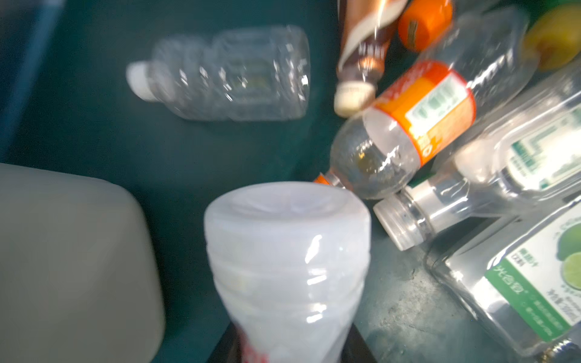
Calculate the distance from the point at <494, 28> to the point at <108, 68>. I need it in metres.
0.354
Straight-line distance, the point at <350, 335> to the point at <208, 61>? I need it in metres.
0.180
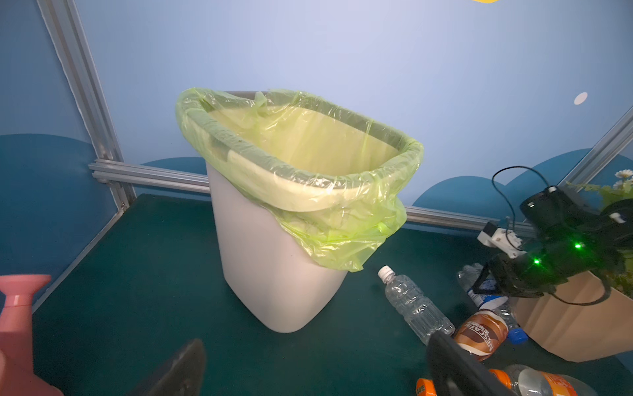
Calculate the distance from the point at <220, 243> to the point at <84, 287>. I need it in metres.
0.240
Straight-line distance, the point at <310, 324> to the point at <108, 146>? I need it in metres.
0.532
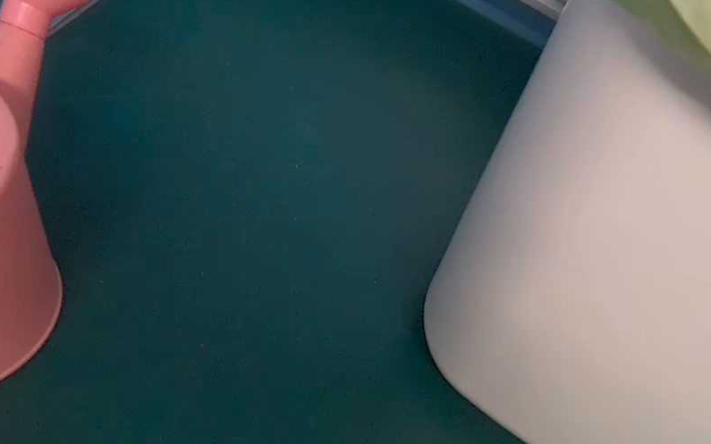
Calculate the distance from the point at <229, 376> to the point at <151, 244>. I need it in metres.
0.088
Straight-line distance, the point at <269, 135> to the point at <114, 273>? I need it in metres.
0.131
